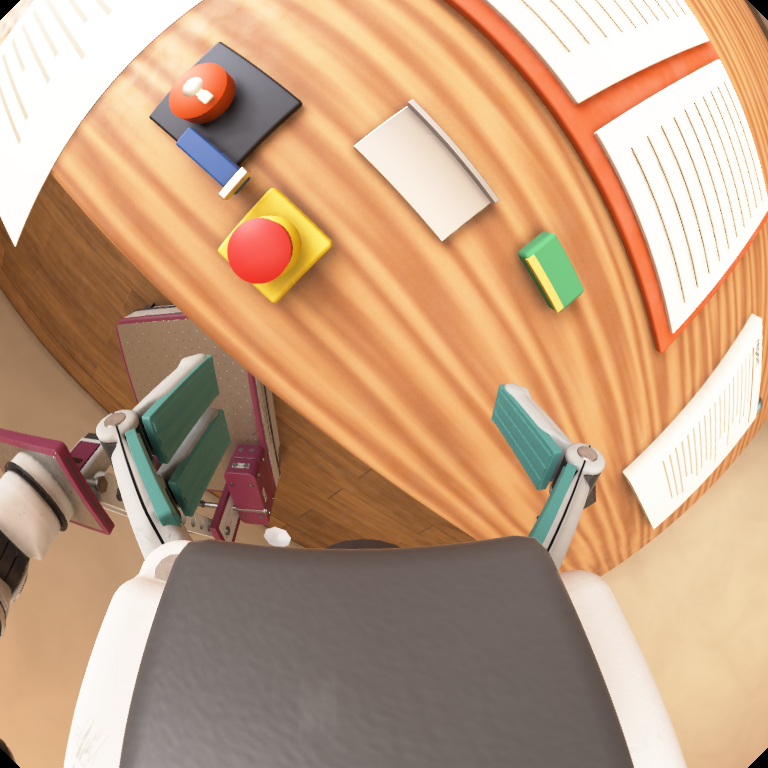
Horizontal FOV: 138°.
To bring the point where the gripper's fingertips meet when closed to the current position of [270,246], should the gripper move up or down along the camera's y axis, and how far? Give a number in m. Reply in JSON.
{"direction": "up", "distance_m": 0.124}

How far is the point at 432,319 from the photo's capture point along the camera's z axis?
0.366 m

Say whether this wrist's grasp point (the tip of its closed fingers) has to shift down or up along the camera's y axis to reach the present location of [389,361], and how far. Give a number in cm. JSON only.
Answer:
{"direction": "up", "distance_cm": 3.5}

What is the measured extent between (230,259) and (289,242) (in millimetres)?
57

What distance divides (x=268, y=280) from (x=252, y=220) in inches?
2.23

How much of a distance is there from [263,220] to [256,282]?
0.056m

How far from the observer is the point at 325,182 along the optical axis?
0.281 metres

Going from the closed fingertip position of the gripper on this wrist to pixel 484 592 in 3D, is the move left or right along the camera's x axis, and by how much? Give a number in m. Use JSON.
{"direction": "right", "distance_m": 0.018}

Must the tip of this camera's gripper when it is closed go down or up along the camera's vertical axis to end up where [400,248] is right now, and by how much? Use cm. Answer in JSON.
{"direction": "up", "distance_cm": 15.4}

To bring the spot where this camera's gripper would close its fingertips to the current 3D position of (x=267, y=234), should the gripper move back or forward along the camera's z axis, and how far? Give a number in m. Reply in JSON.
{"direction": "forward", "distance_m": 0.105}

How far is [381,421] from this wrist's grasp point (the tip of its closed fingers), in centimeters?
30.2

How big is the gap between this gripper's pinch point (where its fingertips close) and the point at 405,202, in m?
0.258

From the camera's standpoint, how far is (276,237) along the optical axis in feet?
0.788

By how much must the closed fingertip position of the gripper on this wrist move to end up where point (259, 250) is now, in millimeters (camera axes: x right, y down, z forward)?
(-96, -122, 110)

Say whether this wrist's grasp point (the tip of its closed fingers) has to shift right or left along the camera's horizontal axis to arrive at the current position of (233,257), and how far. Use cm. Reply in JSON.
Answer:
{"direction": "left", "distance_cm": 12.2}

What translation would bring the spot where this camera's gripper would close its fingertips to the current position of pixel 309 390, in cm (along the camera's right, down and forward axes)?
(-8.4, 0.1, 26.7)

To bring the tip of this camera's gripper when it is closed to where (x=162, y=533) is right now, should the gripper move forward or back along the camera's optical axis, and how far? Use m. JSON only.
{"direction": "back", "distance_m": 0.085}

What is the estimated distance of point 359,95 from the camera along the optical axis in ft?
0.769

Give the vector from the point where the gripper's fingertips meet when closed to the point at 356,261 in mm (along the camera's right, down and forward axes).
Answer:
(-19, -140, 194)

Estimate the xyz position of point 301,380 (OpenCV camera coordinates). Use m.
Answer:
(-0.104, -0.004, 0.391)
